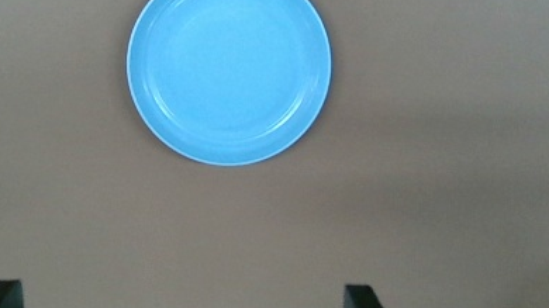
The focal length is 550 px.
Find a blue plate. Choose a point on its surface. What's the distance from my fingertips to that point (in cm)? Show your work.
Where the fingertips would meet: at (188, 297), depth: about 16.4 cm
Blue plate: at (228, 54), depth: about 54.6 cm
Ahead = object depth - fingertip depth = 54.6 - 16.4 = 38.2 cm
Right of the fingertips: about 1.5 cm
Down from the fingertips: about -10.5 cm
Total distance = sqrt(ahead^2 + right^2 + down^2) = sqrt(38.2^2 + 1.5^2 + (-10.5)^2) = 39.6 cm
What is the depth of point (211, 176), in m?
0.57
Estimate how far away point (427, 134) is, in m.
0.56
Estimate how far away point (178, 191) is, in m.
0.58
